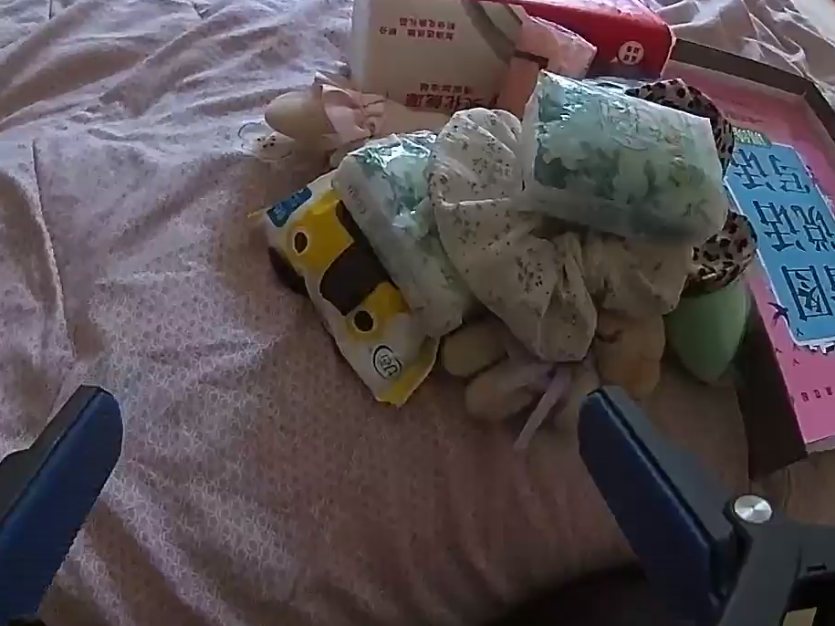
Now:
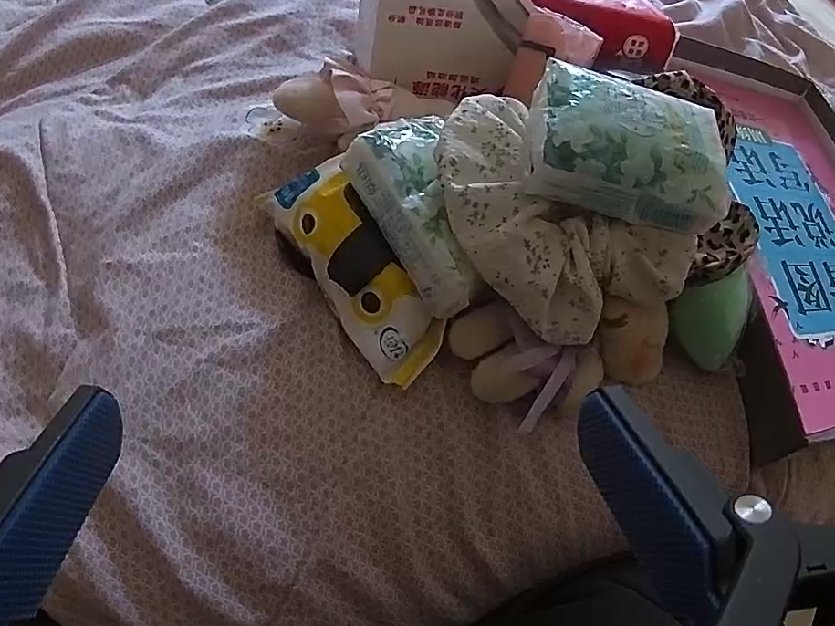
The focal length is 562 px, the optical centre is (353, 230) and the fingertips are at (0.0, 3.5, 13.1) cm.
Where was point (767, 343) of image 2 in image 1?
[766, 352]
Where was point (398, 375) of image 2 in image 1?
[392, 393]
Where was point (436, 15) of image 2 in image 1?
[428, 26]
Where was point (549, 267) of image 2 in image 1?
[542, 285]
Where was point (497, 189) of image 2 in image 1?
[488, 206]
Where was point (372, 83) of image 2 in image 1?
[364, 97]
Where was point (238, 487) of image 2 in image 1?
[234, 506]
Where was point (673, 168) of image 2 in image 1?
[667, 182]
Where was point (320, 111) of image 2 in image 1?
[312, 127]
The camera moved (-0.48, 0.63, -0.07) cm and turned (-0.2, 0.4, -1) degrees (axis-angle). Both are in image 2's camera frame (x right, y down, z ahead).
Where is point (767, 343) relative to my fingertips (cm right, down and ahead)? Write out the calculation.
Same point in image 1: (766, 352)
Lens distortion: too large to triangulate
Estimated depth ≈ 20.1 cm
Right of the camera ≈ 18.9 cm
Down from the camera ≈ 5.2 cm
From the fingertips = (right, down, depth) - fingertips = (18.9, 5.2, 20.1) - (0.0, 3.5, 13.1) = (18.9, 1.7, 7.0) cm
Between the fingers? no
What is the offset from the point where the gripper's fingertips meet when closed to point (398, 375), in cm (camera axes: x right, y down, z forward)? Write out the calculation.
Same point in image 1: (392, 393)
Lens distortion: too large to triangulate
Estimated depth ≈ 20.5 cm
Right of the camera = (x - centre x) × depth / focal length = (398 - 353) × 20.5 / 562 = 1.6 cm
Down from the camera = (y - centre y) × depth / focal length = (375 - 230) × 20.5 / 562 = 5.3 cm
From the fingertips = (right, down, depth) - fingertips = (1.6, 5.3, 20.5) - (0.0, 3.5, 13.1) = (1.6, 1.8, 7.4) cm
Between the fingers? no
